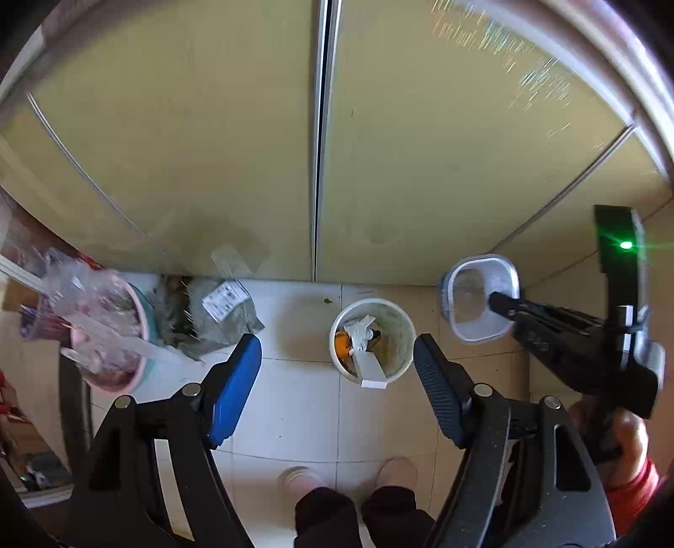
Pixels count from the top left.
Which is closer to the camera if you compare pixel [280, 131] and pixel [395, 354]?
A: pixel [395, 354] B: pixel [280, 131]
B
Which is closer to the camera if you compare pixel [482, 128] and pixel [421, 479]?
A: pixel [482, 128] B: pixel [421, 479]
A
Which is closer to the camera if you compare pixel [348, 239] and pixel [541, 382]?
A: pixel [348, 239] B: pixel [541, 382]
A
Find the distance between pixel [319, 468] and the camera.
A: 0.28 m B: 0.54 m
B
